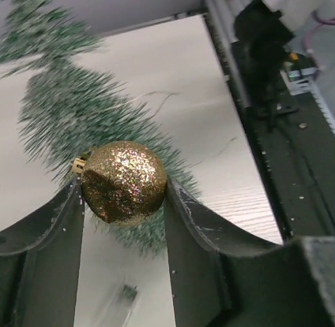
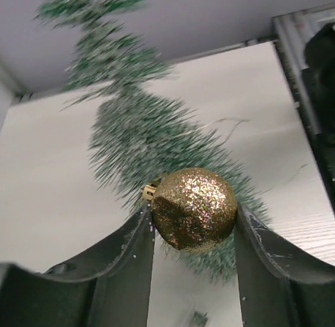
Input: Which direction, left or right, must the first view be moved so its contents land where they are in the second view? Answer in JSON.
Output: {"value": "right"}
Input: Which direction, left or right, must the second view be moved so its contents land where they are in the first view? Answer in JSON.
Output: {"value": "left"}
